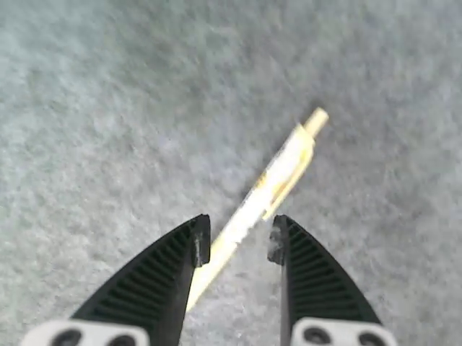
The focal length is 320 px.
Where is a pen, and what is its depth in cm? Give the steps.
Pixel: (278, 176)
Edge pixels: (243, 201), (268, 219)
Size in the image = sqrt((268 - 243)^2 + (219 - 201)^2) = 31 px
True size ≈ 1.6 cm
Depth = focal length * true size / size in the image = 320 * 1.6 / 31 = 16.5 cm
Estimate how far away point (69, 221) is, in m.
0.175
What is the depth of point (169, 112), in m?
0.150
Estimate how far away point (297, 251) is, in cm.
10.8
